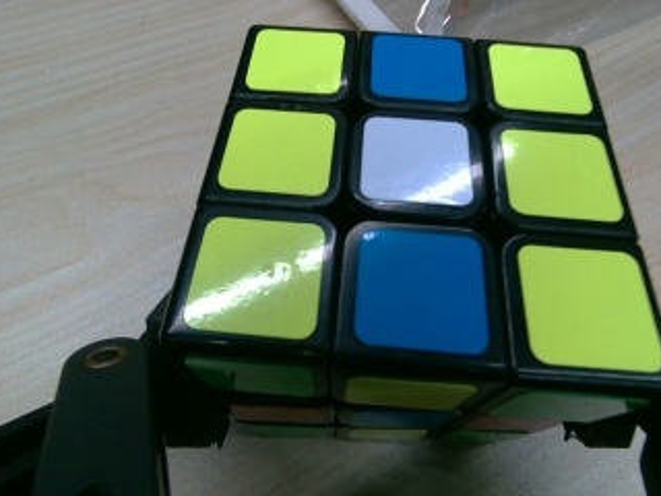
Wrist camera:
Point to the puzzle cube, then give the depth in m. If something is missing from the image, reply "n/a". (418, 195), 0.052 m
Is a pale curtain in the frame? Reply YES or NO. NO
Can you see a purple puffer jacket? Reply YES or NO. NO
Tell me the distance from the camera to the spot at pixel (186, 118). That's 0.141 m.
